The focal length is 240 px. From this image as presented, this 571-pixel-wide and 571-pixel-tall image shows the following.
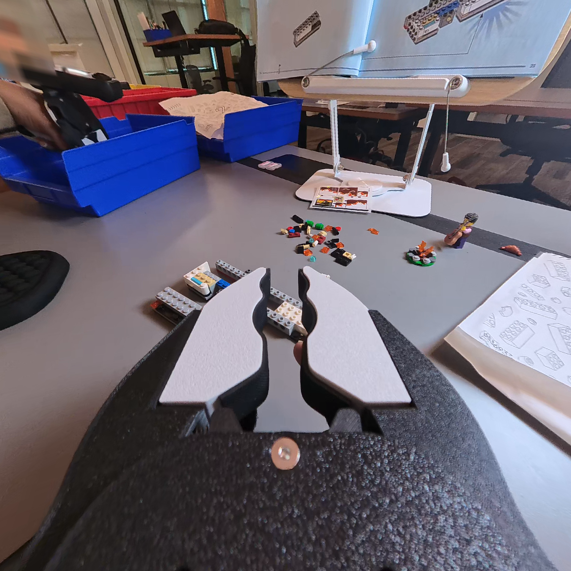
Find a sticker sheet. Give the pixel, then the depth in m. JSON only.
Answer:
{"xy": [341, 197], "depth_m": 0.413}

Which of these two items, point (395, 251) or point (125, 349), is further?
point (395, 251)

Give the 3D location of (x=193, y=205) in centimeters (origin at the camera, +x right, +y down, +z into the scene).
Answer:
(-16.5, -14.2, 42.8)

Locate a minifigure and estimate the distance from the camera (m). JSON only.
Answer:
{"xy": [462, 230], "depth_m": 0.285}

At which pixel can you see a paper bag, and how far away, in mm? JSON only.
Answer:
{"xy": [525, 324], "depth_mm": 207}

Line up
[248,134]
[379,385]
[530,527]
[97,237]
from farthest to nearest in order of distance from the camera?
[248,134]
[97,237]
[530,527]
[379,385]

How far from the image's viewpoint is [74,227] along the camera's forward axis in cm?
38.2

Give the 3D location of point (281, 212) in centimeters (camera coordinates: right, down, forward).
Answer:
(-0.7, -12.1, 39.6)

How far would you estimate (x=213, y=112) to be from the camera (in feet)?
2.09

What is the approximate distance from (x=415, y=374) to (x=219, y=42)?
367.0cm

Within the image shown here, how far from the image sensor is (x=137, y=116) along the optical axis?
562 millimetres

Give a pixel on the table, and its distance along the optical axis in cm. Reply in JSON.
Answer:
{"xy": [154, 231], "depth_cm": 36.4}

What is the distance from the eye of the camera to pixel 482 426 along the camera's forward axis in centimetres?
16.0

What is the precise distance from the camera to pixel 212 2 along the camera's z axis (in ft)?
10.63

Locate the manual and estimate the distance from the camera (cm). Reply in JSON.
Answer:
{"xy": [401, 34], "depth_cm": 28.0}

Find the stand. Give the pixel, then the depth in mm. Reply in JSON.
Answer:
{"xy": [400, 201], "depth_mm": 402}

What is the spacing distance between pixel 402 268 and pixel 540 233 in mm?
218

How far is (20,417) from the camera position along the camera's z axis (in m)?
0.17

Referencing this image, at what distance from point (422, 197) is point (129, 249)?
1.528ft

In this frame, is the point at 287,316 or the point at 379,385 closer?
the point at 379,385

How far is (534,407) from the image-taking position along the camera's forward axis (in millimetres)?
159

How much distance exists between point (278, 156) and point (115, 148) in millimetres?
372

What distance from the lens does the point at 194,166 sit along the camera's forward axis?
1.813 ft
